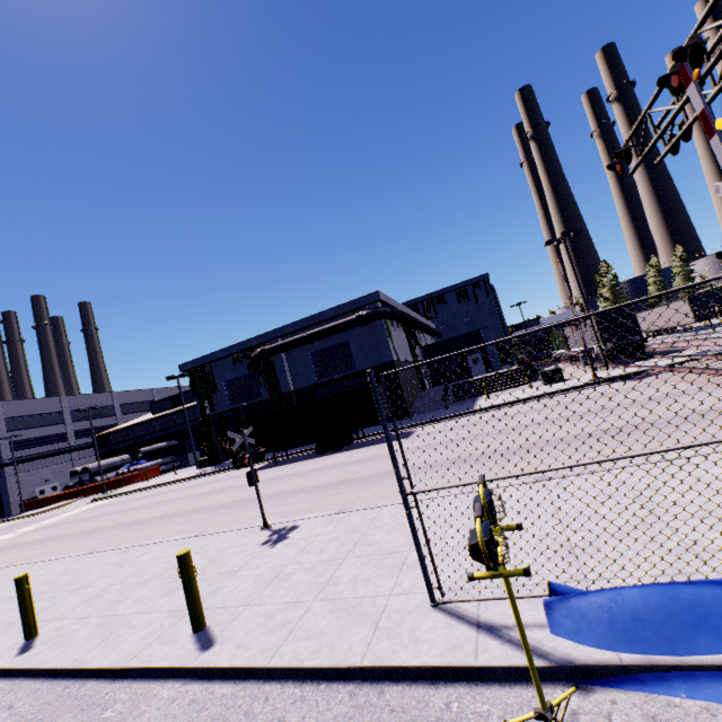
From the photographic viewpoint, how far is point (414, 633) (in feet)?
13.8

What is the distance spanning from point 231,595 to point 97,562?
7874 millimetres

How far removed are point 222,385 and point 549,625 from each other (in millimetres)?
35895

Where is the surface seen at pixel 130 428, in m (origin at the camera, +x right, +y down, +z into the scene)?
(-33.81, 9.84, 52.91)

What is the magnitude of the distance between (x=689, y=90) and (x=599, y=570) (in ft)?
31.0

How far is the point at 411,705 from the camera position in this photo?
3441 mm

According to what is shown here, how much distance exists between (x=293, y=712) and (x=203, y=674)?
1.66m

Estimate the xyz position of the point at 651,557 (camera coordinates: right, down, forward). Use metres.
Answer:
(3.52, 2.38, 4.37)

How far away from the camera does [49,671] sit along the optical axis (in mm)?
5695

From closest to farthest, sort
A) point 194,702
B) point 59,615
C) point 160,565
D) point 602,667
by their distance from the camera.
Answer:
point 602,667, point 194,702, point 59,615, point 160,565

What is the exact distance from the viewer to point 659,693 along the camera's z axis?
2916 mm

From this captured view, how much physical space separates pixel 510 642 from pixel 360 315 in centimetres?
2628

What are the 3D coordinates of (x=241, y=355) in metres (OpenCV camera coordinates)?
(-11.60, -0.49, 35.19)

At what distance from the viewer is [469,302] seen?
56688 millimetres

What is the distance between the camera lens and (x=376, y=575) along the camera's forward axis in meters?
5.74

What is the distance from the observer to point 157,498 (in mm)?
25031

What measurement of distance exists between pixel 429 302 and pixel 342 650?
57.2 metres

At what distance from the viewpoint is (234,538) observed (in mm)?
9805

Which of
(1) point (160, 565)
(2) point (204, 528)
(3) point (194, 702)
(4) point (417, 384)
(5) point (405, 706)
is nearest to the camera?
(5) point (405, 706)

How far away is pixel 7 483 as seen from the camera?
47094mm

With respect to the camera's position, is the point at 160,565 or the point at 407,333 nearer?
the point at 160,565

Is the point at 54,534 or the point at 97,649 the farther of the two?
the point at 54,534
